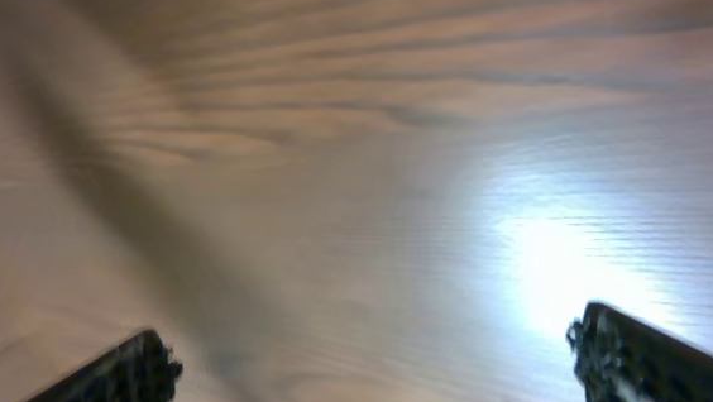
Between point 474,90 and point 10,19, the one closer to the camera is point 474,90.
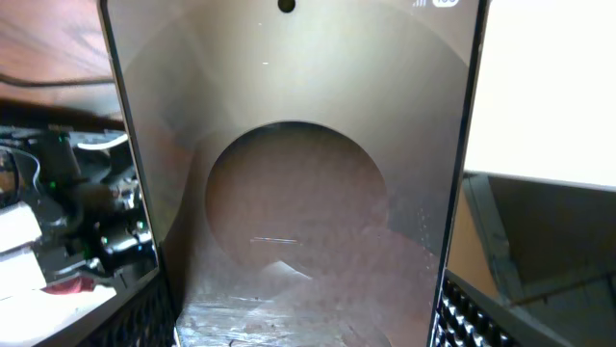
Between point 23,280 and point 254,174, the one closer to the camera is point 254,174.
